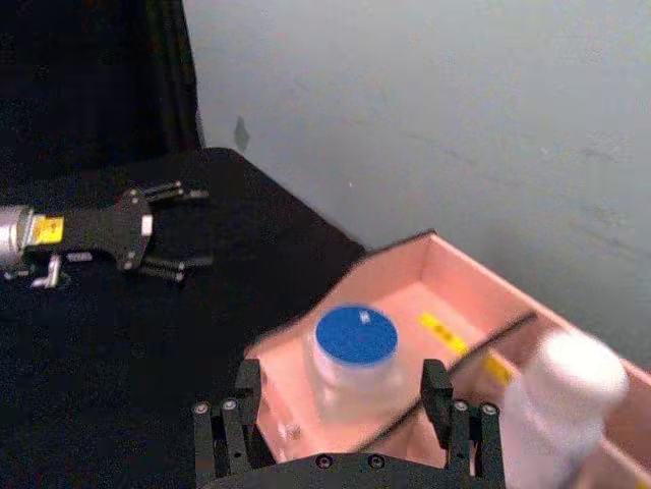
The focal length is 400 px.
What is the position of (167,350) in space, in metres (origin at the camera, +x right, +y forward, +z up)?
(-0.161, 0.411, -0.109)

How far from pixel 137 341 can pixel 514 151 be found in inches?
16.24

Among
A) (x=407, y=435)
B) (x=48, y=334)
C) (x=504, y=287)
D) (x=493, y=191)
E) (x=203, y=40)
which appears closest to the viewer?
(x=407, y=435)

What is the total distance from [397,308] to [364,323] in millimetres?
104

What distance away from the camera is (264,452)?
329 millimetres

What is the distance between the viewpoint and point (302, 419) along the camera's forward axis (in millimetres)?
264

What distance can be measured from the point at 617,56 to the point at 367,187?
0.304 metres

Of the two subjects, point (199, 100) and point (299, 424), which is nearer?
point (299, 424)

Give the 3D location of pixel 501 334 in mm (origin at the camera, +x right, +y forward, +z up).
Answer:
(119, 266, -60)

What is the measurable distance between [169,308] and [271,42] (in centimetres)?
41.5

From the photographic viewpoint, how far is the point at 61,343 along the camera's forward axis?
0.413 metres

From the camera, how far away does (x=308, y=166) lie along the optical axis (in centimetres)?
63.5

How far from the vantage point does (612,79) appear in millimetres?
272

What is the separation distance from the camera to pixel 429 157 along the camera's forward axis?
1.404 ft

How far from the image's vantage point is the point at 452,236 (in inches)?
17.32

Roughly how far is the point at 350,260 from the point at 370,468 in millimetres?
448

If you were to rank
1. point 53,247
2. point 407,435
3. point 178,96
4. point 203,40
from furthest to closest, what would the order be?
point 178,96
point 203,40
point 53,247
point 407,435

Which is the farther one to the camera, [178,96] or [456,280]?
[178,96]

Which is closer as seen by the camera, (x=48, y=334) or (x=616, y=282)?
(x=616, y=282)

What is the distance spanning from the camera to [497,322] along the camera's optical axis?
0.315 metres

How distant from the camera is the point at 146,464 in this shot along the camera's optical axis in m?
0.318

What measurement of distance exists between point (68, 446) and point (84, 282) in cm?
21.9

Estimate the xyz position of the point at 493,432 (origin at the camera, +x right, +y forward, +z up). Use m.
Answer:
(0.054, 0.125, -0.059)
